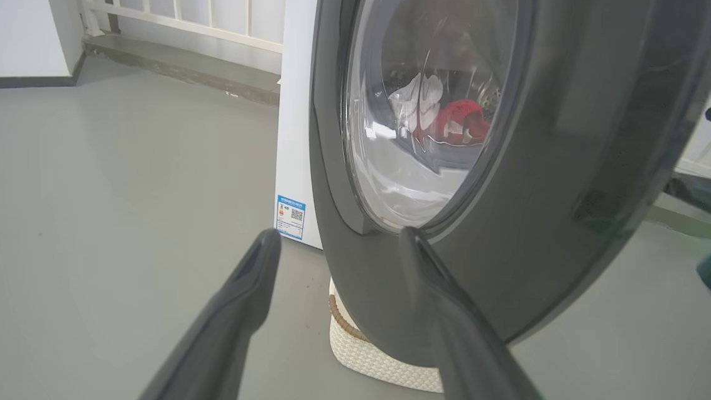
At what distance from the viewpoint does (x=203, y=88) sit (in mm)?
1228

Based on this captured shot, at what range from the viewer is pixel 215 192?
795 mm

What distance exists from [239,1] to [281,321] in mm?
1068

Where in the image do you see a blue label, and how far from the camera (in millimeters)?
(291, 216), 681 millimeters

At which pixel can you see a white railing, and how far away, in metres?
[197,27], 1.077 metres

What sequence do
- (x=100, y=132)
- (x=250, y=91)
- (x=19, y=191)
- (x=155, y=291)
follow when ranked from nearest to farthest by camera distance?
(x=155, y=291)
(x=19, y=191)
(x=100, y=132)
(x=250, y=91)

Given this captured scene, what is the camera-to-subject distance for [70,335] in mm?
461

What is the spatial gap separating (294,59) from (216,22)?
849mm

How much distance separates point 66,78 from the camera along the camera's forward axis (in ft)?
3.413

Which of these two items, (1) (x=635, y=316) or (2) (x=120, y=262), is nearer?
(2) (x=120, y=262)

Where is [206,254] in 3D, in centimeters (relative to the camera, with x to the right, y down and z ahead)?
(-32.5, 11.9, 65.0)

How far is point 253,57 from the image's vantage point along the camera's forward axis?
3.940 feet

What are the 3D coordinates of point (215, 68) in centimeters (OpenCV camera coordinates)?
(-57.5, -53.9, 118.8)

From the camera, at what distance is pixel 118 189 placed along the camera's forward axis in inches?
28.65

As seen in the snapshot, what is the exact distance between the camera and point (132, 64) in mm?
1241

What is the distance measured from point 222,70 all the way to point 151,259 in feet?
2.916

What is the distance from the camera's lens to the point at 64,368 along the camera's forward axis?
42.5cm

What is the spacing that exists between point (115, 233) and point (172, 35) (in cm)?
98.5

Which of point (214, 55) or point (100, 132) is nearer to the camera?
point (100, 132)
